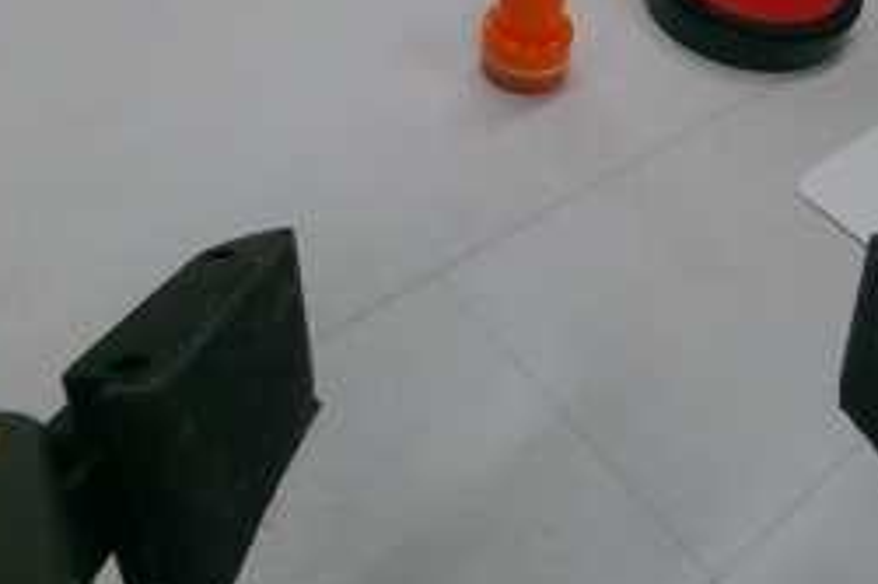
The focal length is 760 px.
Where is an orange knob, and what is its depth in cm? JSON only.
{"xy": [526, 26], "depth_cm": 20.3}
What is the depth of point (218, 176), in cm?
18.8
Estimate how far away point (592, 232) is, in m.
0.191
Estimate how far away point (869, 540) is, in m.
0.154
